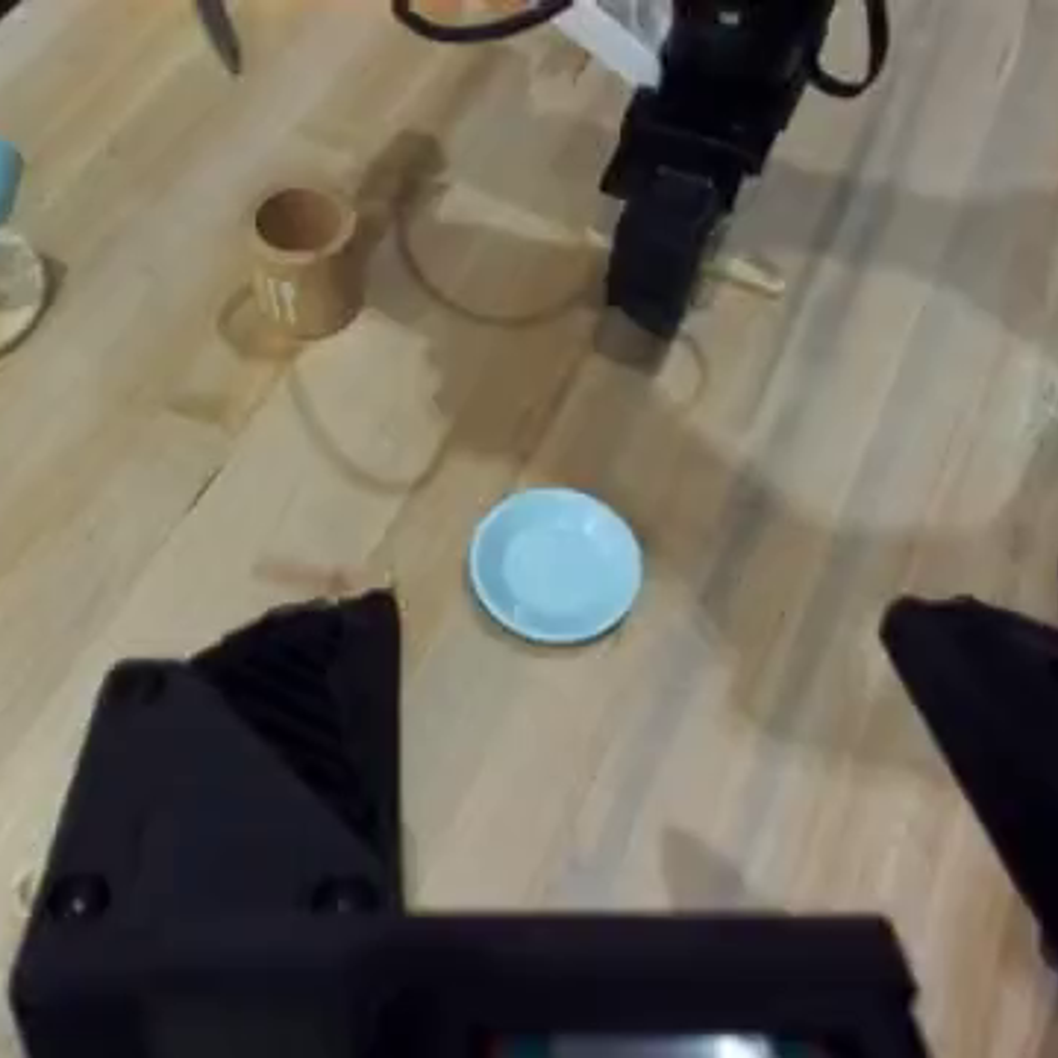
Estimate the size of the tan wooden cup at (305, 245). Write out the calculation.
Real span ≈ 7.4 cm
Edge pixels: (305, 189), (305, 336)
Apparent span = 336 - 189 = 147 px
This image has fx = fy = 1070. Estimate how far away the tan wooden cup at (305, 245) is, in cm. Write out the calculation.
Distance from the camera = focal length × real span / apparent span = 1070 × 7.4 / 147 = 53.9 cm
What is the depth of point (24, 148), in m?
0.646
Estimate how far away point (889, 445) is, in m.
0.534
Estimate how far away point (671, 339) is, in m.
0.568
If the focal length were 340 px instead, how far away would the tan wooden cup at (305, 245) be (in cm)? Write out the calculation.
Distance from the camera = focal length × real span / apparent span = 340 × 7.4 / 147 = 17.1 cm
